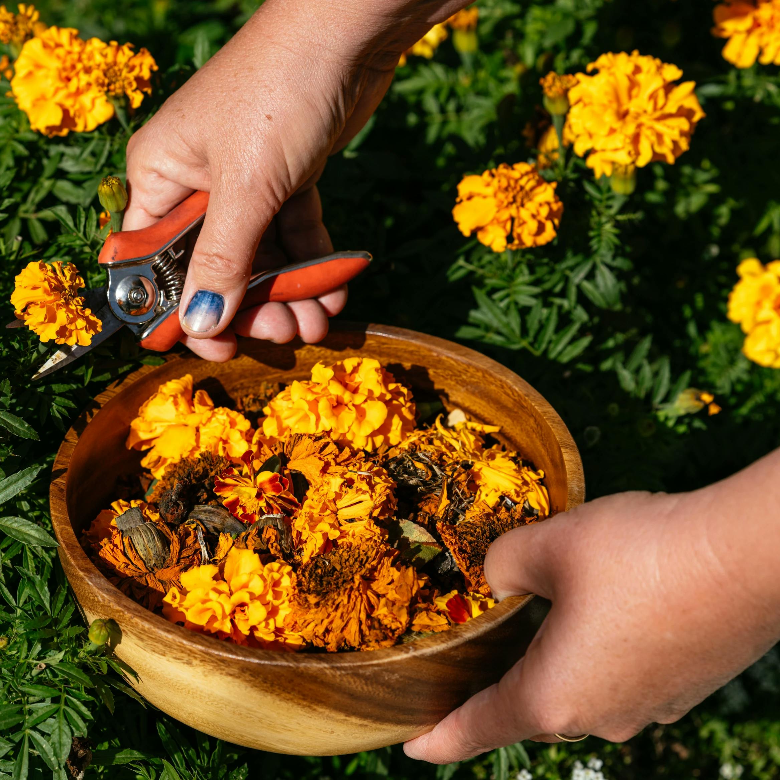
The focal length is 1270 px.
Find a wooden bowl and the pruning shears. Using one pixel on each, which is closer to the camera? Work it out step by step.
Wooden bowl: at (307, 679), depth ≈ 53.2 cm
Pruning shears: at (164, 276), depth ≈ 64.6 cm
Depths: 53.2 < 64.6
Closer: wooden bowl
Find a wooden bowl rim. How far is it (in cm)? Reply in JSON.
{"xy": [284, 657], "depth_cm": 52.9}
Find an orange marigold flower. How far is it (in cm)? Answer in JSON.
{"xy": [343, 406], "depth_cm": 62.8}
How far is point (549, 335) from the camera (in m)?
0.740
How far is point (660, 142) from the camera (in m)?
0.696
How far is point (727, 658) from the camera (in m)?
0.499
